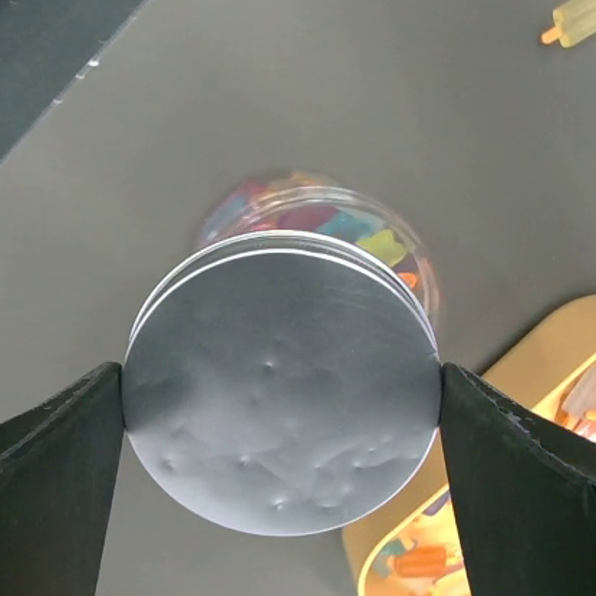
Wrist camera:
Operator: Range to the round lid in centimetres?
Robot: Depth: 13.6 centimetres.
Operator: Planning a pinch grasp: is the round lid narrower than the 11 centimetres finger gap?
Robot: yes
